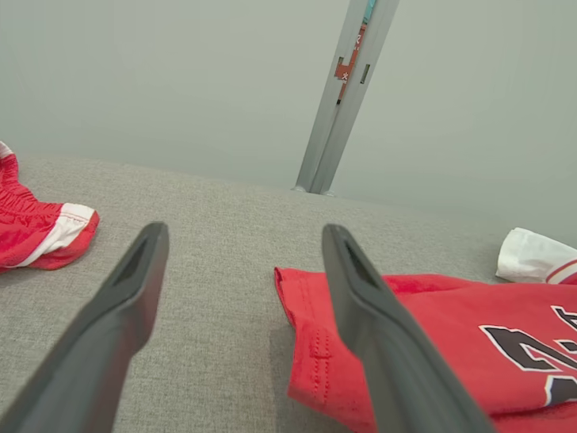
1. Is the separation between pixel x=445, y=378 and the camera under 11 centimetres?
Yes
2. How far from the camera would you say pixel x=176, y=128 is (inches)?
28.1 inches
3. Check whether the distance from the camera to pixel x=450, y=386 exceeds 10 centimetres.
No
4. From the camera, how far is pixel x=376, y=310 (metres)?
0.081 metres
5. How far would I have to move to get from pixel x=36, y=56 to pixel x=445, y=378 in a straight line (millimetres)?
776 millimetres
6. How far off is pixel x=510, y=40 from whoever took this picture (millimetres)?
736 millimetres
